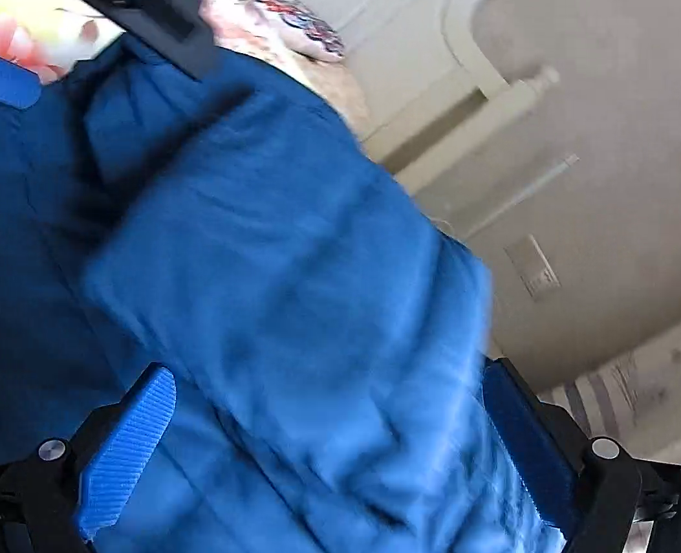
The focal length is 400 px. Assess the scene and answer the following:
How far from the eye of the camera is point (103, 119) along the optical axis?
0.12 m

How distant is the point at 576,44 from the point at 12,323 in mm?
1153

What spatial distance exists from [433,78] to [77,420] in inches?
41.04

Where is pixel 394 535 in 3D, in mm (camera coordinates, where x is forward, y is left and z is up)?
(132, -22, -102)

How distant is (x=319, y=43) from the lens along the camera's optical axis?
780mm

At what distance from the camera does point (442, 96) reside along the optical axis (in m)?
0.92

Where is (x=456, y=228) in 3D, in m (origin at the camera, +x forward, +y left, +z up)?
(1.010, -0.304, 0.124)

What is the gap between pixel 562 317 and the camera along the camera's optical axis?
954 millimetres

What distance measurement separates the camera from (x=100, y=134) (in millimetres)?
125

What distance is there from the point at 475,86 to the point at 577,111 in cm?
27.9

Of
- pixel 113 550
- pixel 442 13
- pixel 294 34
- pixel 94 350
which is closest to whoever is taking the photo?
pixel 113 550

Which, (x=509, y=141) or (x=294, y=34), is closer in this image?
(x=294, y=34)

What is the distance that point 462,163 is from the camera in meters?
0.97

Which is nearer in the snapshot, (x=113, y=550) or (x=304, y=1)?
(x=113, y=550)

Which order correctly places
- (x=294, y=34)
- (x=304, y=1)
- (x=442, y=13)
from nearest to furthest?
1. (x=294, y=34)
2. (x=442, y=13)
3. (x=304, y=1)

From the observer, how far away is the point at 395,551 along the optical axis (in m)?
0.13

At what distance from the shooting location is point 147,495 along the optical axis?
9.5 cm

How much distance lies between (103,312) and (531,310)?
3.470 ft

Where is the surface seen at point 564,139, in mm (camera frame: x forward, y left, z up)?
(849, -569, 339)

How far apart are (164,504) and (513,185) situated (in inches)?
40.04

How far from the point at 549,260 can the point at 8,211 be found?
106.8 cm

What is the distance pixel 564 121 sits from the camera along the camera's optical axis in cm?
83.7

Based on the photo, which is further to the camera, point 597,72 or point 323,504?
point 597,72
